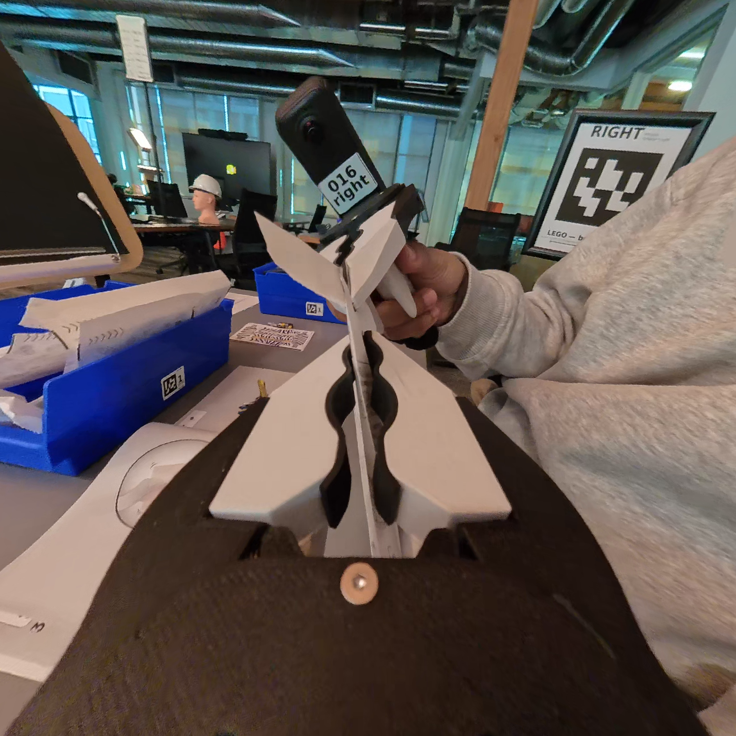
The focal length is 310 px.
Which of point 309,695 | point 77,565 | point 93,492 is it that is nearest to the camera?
point 309,695

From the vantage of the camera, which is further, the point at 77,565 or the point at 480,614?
the point at 77,565

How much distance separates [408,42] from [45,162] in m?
5.564

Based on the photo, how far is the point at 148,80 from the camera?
7.191ft

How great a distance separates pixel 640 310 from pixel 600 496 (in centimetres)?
14.8

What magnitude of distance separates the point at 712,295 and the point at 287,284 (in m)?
0.661

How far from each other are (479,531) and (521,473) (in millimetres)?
19

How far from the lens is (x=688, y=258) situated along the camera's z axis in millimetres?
235

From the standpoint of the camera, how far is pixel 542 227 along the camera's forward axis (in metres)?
0.813

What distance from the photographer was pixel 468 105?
14.360 feet

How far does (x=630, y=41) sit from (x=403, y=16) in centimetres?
235.6

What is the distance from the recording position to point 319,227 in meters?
2.073

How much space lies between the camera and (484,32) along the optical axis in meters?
3.112

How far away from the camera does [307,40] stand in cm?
425.1

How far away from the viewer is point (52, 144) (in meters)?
0.427

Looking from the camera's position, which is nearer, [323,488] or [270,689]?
[270,689]

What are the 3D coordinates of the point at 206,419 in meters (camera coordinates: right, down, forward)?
(-0.191, 0.061, 0.371)

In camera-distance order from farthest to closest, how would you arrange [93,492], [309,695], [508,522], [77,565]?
[93,492] → [77,565] → [508,522] → [309,695]

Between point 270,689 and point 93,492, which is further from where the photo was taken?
point 93,492

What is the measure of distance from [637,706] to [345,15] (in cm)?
544.2

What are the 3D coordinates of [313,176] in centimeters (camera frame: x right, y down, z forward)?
(-4.2, -14.7, 24.1)

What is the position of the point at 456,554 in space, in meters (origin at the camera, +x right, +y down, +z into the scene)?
(0.016, 0.034, 0.058)

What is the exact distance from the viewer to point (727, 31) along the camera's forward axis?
2038mm
